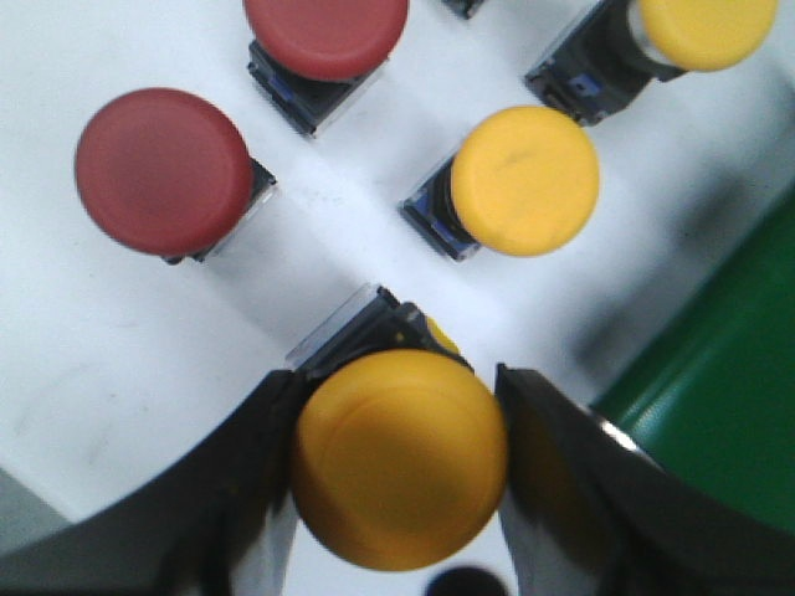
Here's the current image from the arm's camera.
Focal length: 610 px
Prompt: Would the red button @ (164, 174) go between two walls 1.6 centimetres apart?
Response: Nope.

